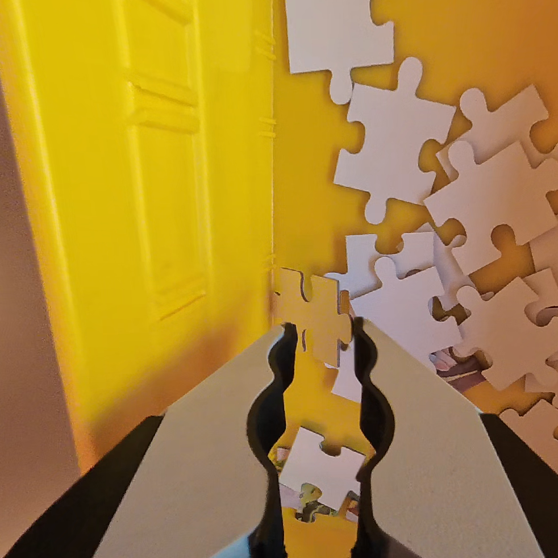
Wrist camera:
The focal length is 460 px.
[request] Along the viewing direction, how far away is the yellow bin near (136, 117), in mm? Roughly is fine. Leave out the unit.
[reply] 110
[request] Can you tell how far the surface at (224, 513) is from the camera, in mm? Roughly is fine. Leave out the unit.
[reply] 70
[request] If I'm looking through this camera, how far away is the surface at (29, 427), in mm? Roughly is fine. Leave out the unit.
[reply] 243
